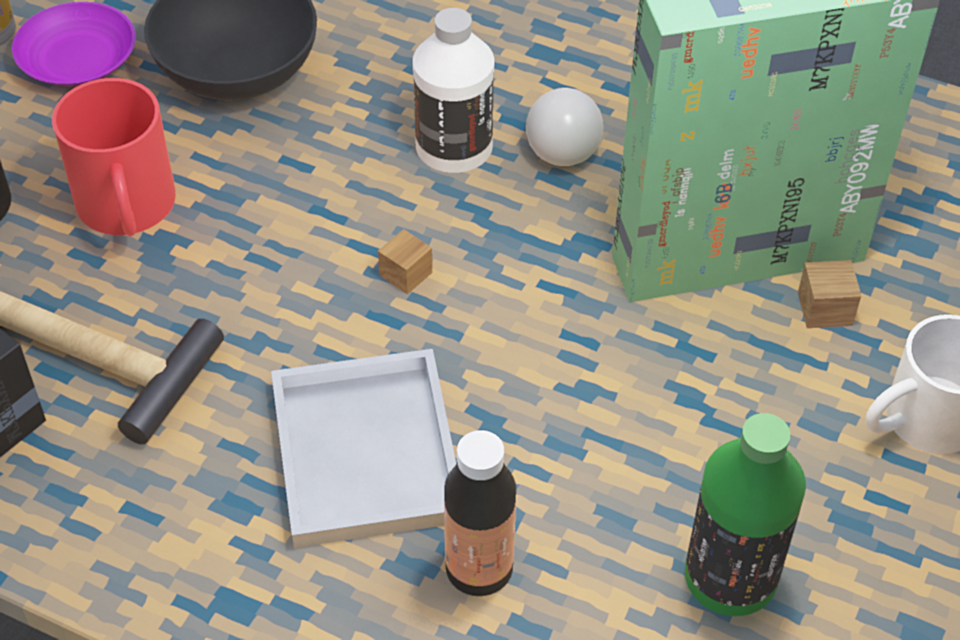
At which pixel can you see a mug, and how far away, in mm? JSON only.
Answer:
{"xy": [121, 174], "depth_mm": 1308}

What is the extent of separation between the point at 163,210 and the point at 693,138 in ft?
1.522

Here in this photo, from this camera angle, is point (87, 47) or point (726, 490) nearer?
point (726, 490)

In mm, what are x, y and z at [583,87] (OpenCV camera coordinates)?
(94, -212, 1498)

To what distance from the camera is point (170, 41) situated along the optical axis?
4.926 feet

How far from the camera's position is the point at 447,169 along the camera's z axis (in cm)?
142.8

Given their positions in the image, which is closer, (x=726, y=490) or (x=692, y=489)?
(x=726, y=490)

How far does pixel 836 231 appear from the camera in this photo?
1.328 m

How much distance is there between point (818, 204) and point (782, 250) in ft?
0.178

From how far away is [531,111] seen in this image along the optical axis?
140.8 cm

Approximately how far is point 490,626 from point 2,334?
1.345 feet

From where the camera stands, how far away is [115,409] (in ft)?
4.165

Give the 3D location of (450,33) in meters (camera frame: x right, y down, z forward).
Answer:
(-0.024, -0.232, 1.331)

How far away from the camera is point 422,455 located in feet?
4.072

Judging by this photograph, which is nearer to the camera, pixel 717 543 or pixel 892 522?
pixel 717 543

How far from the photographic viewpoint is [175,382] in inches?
49.50

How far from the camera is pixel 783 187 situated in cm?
127.0

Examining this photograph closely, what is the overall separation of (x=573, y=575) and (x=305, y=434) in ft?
0.765

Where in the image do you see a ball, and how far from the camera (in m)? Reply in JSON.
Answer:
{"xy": [564, 127], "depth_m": 1.385}
